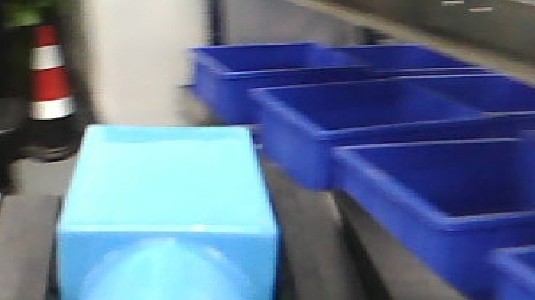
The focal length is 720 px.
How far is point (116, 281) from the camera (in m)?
0.086
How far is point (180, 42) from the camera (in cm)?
240.3
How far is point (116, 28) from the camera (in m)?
2.389
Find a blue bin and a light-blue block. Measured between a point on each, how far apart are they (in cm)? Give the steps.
Blue bin: at (467, 198), depth ~ 155.0 cm
Light-blue block: at (187, 183), depth ~ 10.3 cm
Difference across the image ~ 69.9 cm
Depth difference = 155.0 - 10.3 = 144.7 cm
Distance = sqrt(difference across the image**2 + depth difference**2) = sqrt(69.9**2 + 144.7**2) = 160.7 cm
